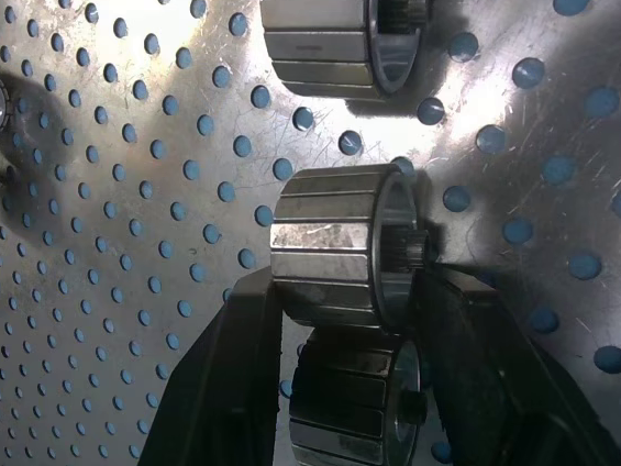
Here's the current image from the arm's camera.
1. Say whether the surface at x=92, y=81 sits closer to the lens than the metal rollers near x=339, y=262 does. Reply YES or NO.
NO
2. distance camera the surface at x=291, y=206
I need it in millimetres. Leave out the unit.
101
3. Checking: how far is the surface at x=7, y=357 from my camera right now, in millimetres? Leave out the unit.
216
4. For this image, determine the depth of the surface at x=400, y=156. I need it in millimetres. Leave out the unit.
107
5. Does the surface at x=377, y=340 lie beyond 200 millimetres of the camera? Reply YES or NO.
NO
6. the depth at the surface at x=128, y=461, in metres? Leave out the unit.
0.179
